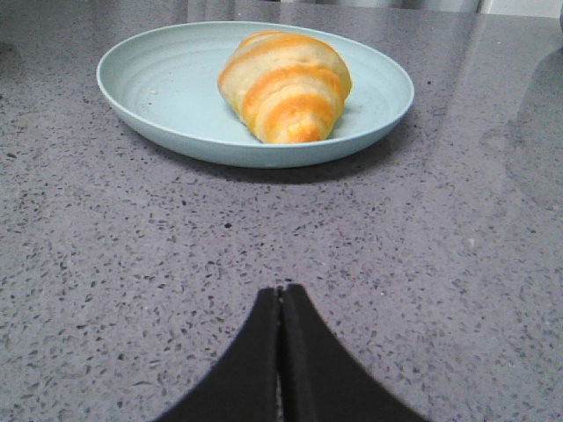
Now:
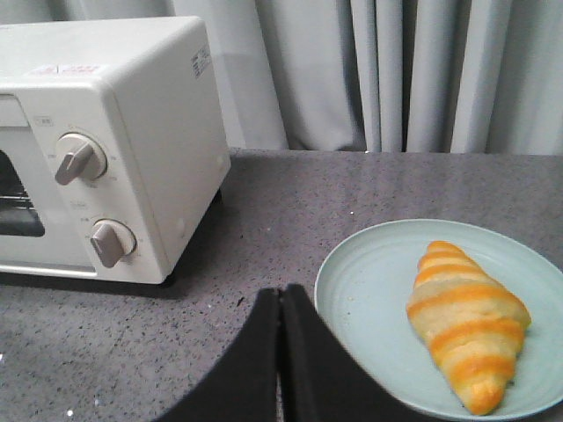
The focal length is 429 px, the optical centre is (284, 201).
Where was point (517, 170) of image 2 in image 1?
[344, 15]
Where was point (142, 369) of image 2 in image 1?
out of view
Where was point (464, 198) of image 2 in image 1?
hidden
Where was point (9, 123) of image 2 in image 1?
out of view
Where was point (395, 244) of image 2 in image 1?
[213, 50]
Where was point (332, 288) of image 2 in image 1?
[128, 80]
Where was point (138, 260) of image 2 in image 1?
out of view
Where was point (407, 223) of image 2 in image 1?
[226, 27]
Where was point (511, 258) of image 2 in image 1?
hidden
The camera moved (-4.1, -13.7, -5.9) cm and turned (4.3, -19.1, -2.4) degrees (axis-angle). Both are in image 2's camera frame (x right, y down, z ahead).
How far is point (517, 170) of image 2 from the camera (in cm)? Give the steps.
In image 1: (344, 15)
Lens distortion: small
Without the rotation = (344, 15) rotated by (-4.3, 19.1, 2.4) degrees = (507, 40)
Parallax in y = 40 - 170 = -130 px
Pixels from centre = 40 - 201 = -161 px
Depth = (focal length * move down - pixels from centre * move ahead) / parallax = (429 * (-13.7) - (-161) * (-5.9)) / (-130) = (-5877.3 - 949.9) / (-130) = -6827.2 / (-130) = 52.5 cm
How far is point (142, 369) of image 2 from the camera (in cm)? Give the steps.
In image 1: out of view, so can't triangulate
Estimated depth: about 33.6 cm
